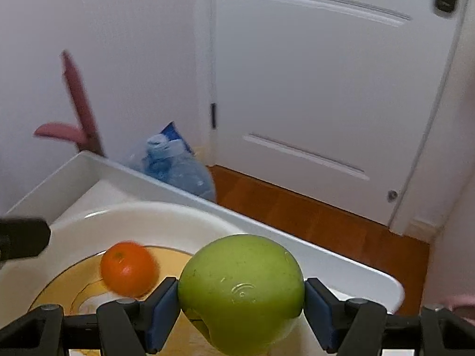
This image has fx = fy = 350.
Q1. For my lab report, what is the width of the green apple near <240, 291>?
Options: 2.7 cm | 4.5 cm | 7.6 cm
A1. 4.5 cm

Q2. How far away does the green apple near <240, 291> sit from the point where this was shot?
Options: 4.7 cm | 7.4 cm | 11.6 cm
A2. 11.6 cm

